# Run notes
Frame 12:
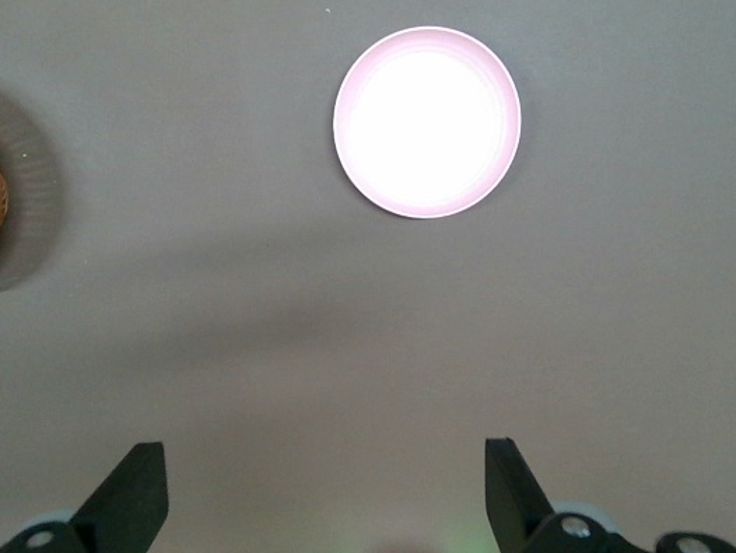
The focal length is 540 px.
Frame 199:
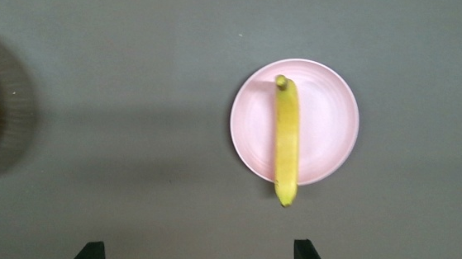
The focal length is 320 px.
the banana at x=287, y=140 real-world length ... 0.201 m.
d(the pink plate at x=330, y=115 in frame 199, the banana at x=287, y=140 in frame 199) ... 0.081 m.
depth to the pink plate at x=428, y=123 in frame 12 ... 0.584 m.
